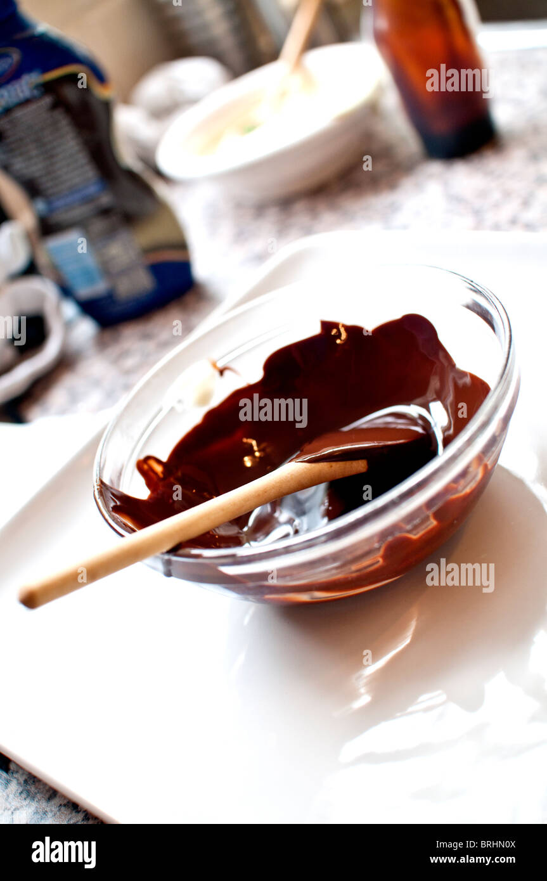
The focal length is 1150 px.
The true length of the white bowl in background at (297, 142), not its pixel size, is 164 millimeters.
